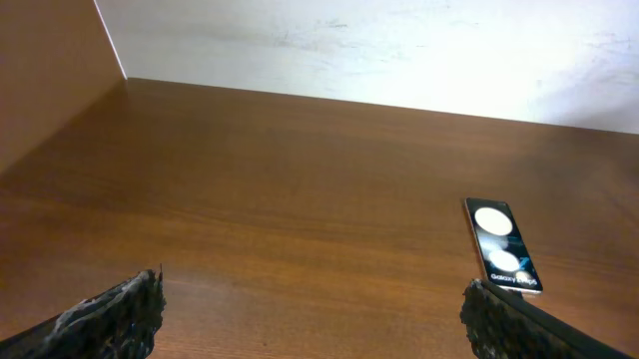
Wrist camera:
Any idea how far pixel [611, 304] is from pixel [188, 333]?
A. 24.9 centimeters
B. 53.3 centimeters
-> B.
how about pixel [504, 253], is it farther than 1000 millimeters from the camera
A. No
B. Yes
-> A.
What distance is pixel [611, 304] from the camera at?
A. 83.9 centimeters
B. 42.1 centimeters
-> B.
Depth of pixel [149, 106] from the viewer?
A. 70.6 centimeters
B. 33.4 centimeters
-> A.
